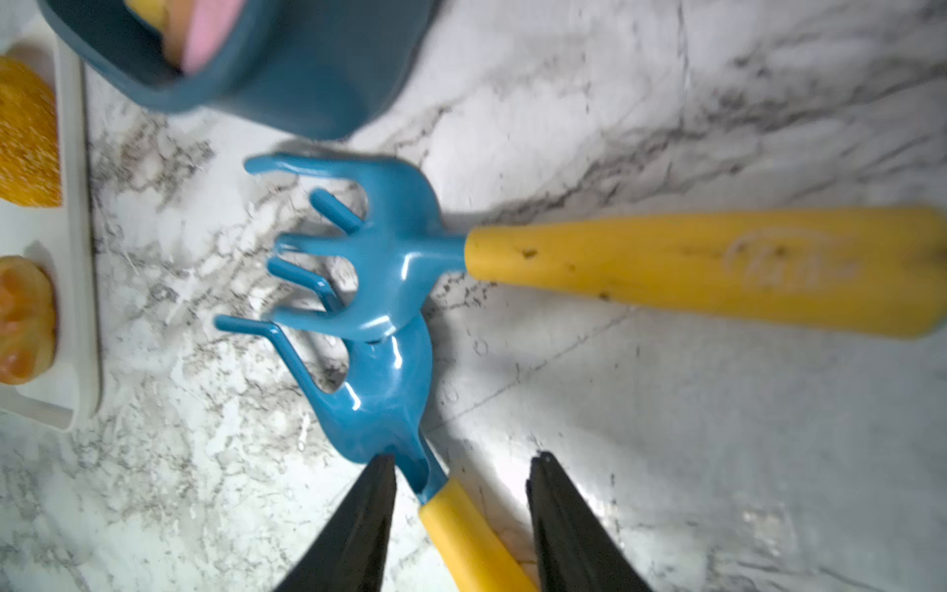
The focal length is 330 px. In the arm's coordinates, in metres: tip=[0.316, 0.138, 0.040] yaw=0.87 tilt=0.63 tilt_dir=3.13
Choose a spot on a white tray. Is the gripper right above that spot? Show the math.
White tray: at (67, 403)
Spot straight below the gripper: (498, 434)
Gap right in the image ~ -0.388 m
Gap up in the image ~ -0.043 m, ignoring height (the point only appears above the landing spot because of the viewpoint)
Image right, in the arm's axes = (cos(yaw), sin(yaw)) = (cos(0.87), sin(0.87)) = (0.645, 0.764)
Image up, in the arm's axes = (-sin(yaw), cos(yaw)) = (-0.764, 0.645)
Move = gap right * image right + gap up * image up = -0.388 * (0.645, 0.764) + (-0.043) * (-0.764, 0.645) = (-0.217, -0.324) m
Goal = tip + move = (0.316, 0.138) + (-0.217, -0.324) = (0.099, -0.186) m
Length of the move = sqrt((-0.217)**2 + (-0.324)**2) = 0.390 m
Lined up (within 0.02 m)? 0.390 >= 0.02, so no
